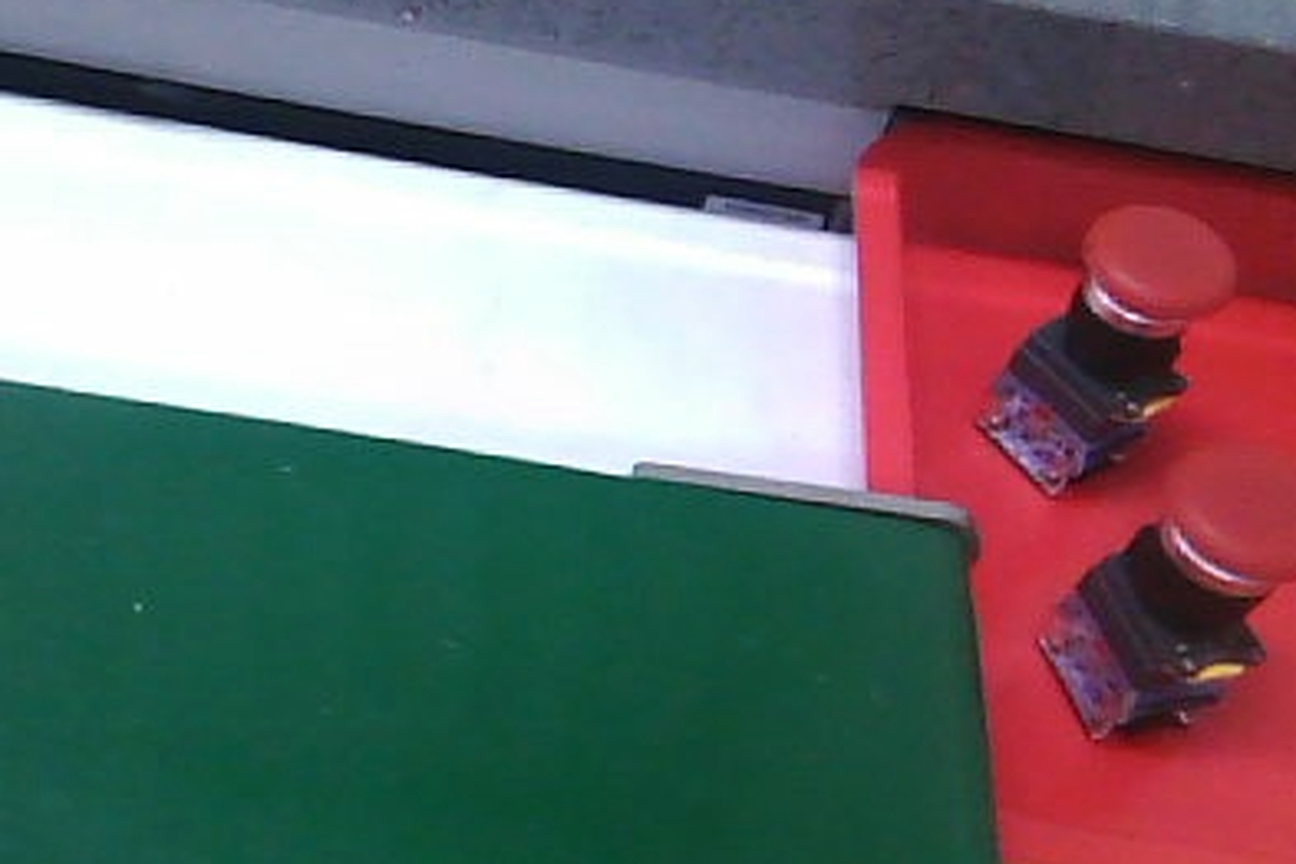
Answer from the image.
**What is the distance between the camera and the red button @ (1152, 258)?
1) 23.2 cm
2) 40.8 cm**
2

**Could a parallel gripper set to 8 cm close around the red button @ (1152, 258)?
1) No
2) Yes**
2

